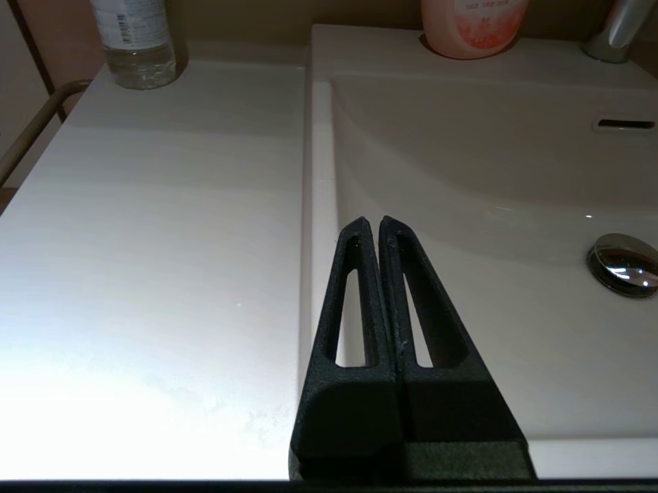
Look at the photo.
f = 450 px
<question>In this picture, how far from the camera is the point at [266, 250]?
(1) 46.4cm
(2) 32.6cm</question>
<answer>2</answer>
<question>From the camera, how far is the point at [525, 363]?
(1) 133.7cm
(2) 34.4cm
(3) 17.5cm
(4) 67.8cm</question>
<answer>2</answer>
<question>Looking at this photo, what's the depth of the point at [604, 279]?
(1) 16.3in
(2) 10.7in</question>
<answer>1</answer>
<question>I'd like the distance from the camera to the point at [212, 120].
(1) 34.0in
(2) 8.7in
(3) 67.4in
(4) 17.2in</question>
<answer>4</answer>
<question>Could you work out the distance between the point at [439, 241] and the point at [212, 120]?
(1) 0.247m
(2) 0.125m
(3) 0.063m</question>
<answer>1</answer>
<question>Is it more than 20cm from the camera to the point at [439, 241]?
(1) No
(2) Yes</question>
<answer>2</answer>
